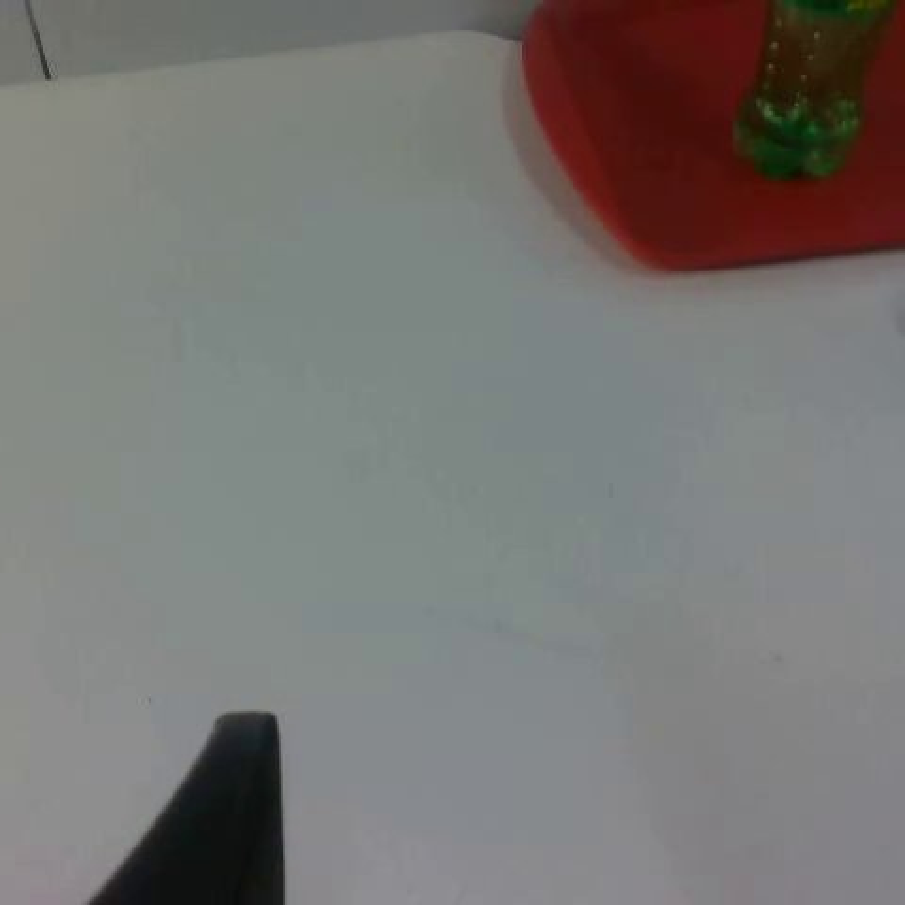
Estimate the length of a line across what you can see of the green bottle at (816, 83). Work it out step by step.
True span ≈ 5.4 cm
Endpoints: (759, 68), (860, 96)
Apparent span = sqrt((860 - 759)^2 + (96 - 68)^2) = 105 px
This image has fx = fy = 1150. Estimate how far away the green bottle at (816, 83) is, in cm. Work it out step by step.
Distance from the camera = focal length * true span / apparent span = 1150 * 5.4 / 105 = 59.1 cm
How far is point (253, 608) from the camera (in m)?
0.472
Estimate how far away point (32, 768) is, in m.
0.431
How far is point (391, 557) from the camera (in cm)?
48.4
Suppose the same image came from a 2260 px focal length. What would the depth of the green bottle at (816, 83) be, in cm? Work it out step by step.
Distance from the camera = focal length * true span / apparent span = 2260 * 5.4 / 105 = 116.2 cm
